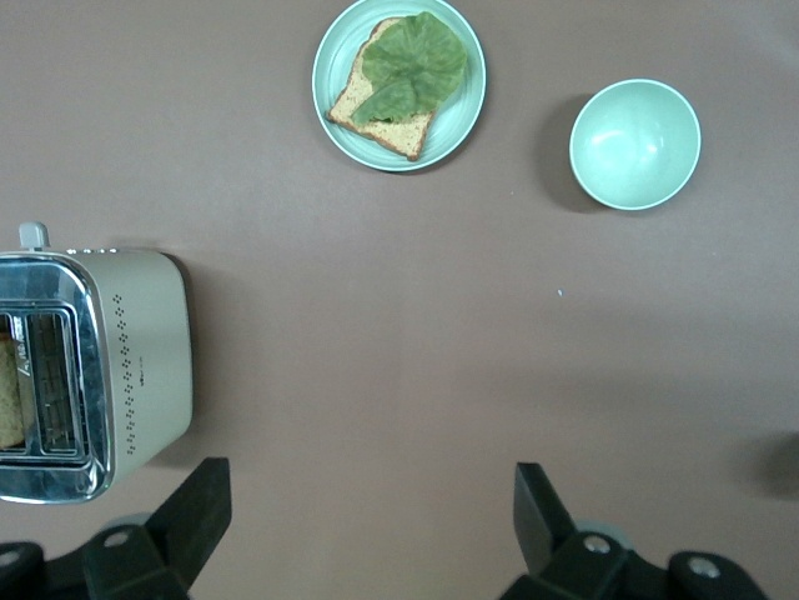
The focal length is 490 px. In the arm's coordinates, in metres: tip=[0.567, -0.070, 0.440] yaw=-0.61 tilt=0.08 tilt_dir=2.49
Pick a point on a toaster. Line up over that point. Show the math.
Toaster: at (95, 343)
Going straight down, the gripper lands at: (423, 324)
Error right in the image ≈ -0.305 m
Error up in the image ≈ 0.007 m (measured parallel to the ground, though from here the point appears below the landing spot)
Image right, in the arm's axes = (cos(yaw), sin(yaw)) = (cos(-0.61), sin(-0.61)) = (0.820, -0.573)
Image up, in the arm's axes = (-sin(yaw), cos(yaw)) = (0.573, 0.820)
Move = error right × image right + error up × image up = -0.305 × (0.820, -0.573) + 0.007 × (0.573, 0.820) = (-0.246, 0.181) m
New position = tip + move = (0.567, -0.070) + (-0.246, 0.181) = (0.321, 0.111) m
Length of the move = √((-0.246)² + 0.181²) = 0.305 m
Lined up to begin with (within 0.02 m)? 0.305 ≥ 0.02, so no
